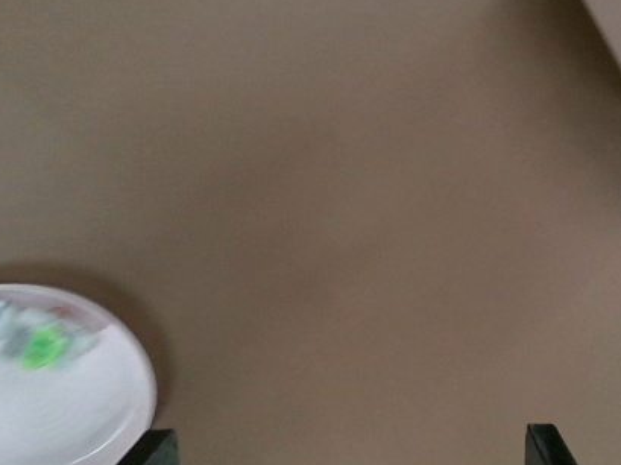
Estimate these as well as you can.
- Estimate how much forward motion is left before the fingertips draw even with the pink plate at (x=17, y=400). In millimetres, please.
- It's 265 millimeters.
- from the fingertips, is the green switch at (x=25, y=332) under 400 millimeters away
- Yes
- how far left-right is the pink plate at (x=17, y=400) relative to the hand
In millimetres, please.
- About 273 millimeters to the left, I think.
